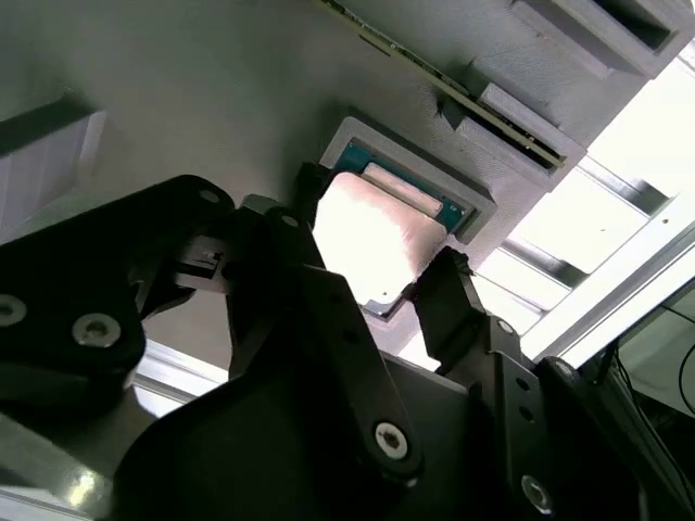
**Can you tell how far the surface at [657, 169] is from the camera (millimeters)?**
151 millimeters.

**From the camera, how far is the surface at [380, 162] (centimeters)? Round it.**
Maybe 13 centimeters.

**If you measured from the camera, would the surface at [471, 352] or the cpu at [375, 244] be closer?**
Closer: the surface at [471, 352]

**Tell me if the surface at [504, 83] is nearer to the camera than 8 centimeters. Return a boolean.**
False

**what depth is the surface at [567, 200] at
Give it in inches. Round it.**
That's 6 inches.

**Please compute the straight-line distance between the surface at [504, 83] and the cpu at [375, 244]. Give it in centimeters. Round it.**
approx 6 centimeters

